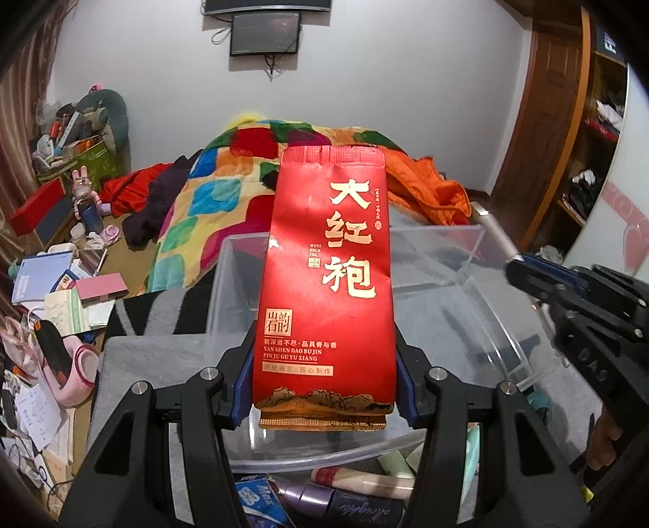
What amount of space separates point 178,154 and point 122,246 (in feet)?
3.510

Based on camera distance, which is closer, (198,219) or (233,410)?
(233,410)

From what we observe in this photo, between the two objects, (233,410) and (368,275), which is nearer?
(233,410)

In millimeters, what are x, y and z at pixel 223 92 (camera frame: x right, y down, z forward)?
(-628, -1056, 1193)

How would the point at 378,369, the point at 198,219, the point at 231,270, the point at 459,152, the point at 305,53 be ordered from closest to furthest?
the point at 378,369 → the point at 231,270 → the point at 198,219 → the point at 305,53 → the point at 459,152

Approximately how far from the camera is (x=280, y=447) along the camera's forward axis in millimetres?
134

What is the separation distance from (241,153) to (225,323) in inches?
25.27

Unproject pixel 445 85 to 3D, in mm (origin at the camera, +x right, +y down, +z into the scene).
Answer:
(902, -1314, 1349)

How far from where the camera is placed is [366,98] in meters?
1.402

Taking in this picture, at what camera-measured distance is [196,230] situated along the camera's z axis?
1.517 ft

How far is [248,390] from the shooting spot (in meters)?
0.078

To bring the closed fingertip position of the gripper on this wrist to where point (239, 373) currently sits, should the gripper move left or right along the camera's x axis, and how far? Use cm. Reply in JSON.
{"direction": "left", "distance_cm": 2.9}

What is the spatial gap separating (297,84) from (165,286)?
4.778ft

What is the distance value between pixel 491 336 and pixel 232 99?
5.538 ft

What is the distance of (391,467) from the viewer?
0.121 metres

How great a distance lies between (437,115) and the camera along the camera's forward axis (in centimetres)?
153.2

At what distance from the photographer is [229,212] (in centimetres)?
51.6

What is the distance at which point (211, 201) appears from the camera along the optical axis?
0.538 meters

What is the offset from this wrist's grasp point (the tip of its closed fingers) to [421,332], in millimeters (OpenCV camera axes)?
(91, 31, 84)

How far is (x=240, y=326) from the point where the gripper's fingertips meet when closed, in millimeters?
88

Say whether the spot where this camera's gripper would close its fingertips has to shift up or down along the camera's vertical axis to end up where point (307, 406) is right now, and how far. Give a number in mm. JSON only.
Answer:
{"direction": "down", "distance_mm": 19}

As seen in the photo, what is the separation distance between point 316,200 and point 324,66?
1619mm

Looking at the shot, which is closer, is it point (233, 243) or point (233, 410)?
point (233, 410)

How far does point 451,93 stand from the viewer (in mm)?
1393

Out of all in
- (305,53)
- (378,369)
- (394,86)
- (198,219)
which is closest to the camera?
(378,369)

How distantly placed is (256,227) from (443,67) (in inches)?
72.75

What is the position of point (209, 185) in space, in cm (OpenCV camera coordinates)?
(-29.5, -19.6, 57.1)
